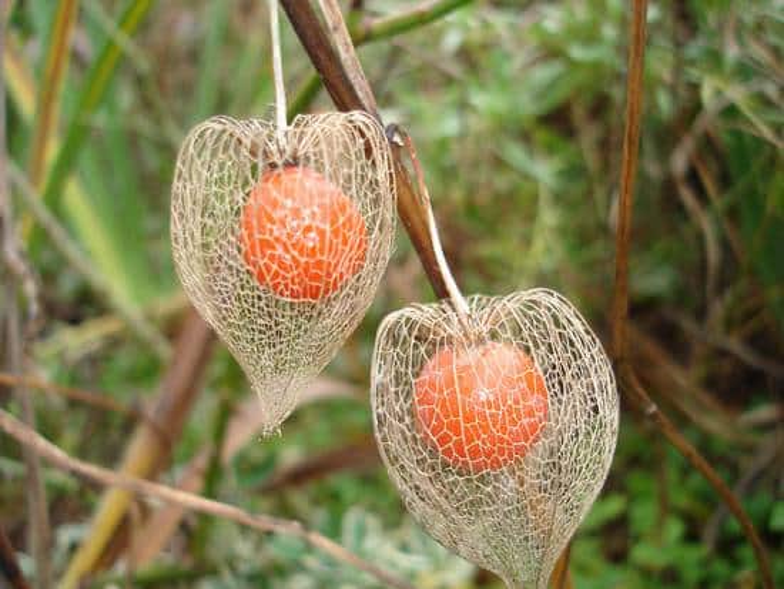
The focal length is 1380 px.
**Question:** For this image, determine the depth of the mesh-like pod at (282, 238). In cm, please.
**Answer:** About 19.9 centimeters from the camera.

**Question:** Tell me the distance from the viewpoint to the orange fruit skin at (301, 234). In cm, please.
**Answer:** Looks like 19.9 centimeters.

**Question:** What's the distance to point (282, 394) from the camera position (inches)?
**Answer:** Around 8.2 inches.

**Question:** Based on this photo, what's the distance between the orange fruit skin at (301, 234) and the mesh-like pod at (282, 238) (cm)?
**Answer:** They're about 0.3 centimeters apart.

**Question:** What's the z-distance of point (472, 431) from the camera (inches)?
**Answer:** It's 8.0 inches away.

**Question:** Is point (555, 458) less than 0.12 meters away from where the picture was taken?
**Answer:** no

